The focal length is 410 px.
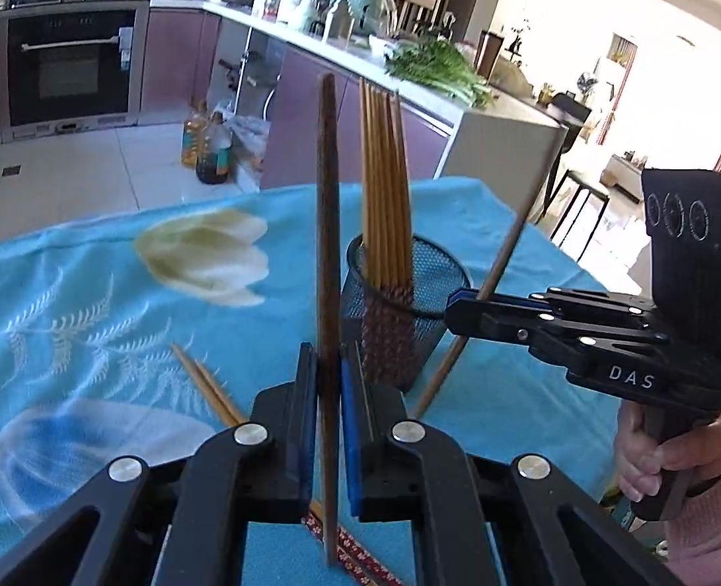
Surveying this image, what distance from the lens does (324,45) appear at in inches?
41.70

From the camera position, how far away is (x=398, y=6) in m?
3.005

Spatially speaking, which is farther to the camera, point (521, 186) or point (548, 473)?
point (521, 186)

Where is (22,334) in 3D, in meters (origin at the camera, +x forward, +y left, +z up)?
(0.218, 0.241, -0.038)

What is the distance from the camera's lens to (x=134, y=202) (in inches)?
59.32

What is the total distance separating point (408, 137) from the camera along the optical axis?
92.2cm

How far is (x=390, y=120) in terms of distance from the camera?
0.888ft

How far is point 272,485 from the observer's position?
0.233 feet

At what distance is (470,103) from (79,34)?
1997mm

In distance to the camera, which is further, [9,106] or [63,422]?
[9,106]

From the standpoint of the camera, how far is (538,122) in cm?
99.6

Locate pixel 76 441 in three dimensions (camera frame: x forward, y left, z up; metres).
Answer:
(0.192, 0.169, -0.097)

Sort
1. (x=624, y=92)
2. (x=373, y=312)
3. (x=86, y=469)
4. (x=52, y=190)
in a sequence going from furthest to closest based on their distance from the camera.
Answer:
(x=624, y=92)
(x=52, y=190)
(x=373, y=312)
(x=86, y=469)

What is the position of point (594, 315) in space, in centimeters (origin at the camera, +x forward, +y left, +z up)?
(19.9, -13.0, -1.5)

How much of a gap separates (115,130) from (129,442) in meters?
2.324

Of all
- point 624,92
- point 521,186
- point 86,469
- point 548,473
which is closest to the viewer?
point 548,473

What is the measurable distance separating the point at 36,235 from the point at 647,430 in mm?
464

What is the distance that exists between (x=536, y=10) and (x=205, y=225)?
5.222 meters

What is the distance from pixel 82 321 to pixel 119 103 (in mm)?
2237

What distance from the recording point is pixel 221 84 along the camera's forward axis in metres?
1.764

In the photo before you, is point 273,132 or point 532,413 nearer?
point 532,413

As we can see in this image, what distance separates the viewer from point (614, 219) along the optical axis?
3.652 m

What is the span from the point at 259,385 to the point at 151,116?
2.356m
